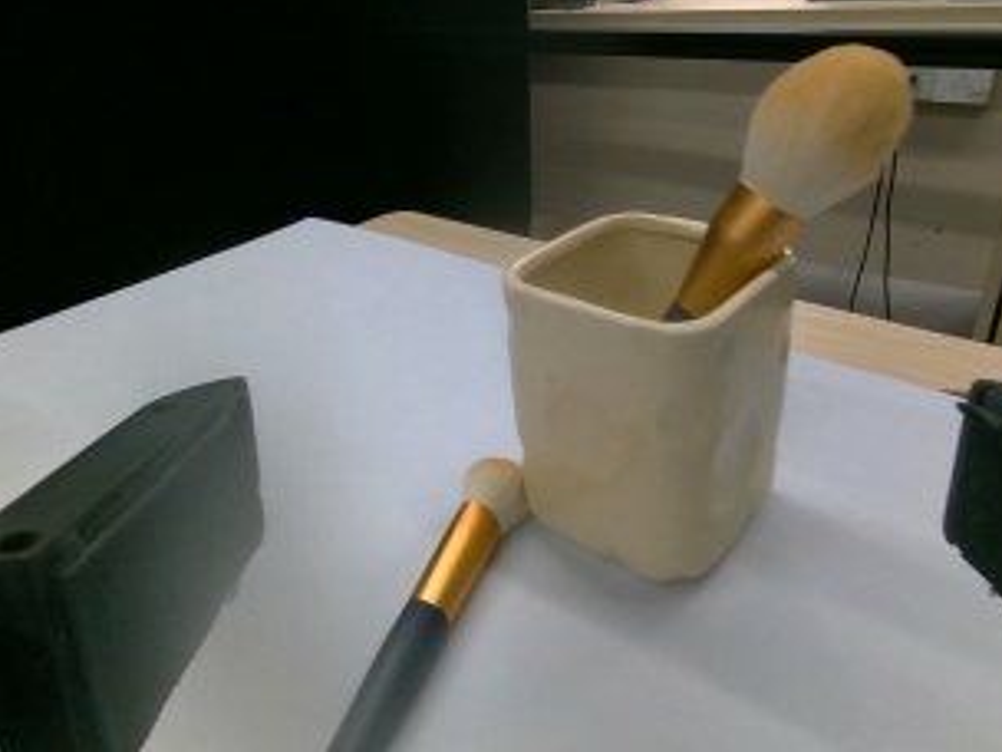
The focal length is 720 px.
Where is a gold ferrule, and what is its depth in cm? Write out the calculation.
Position in the image: (466, 545)
Edge pixels: (434, 605), (486, 513)
Size in the image = √((486 − 434)² + (605 − 513)²) = 106 px
True size ≈ 4.0 cm
Distance = focal length × true size / size in the image = 720 × 4.0 / 106 = 27.2 cm
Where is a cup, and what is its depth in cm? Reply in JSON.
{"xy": [647, 397], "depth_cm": 21.4}
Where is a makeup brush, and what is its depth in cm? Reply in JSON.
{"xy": [832, 117], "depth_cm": 20.4}
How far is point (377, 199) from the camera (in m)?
1.524
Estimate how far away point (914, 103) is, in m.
1.268
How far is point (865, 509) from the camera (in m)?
0.285
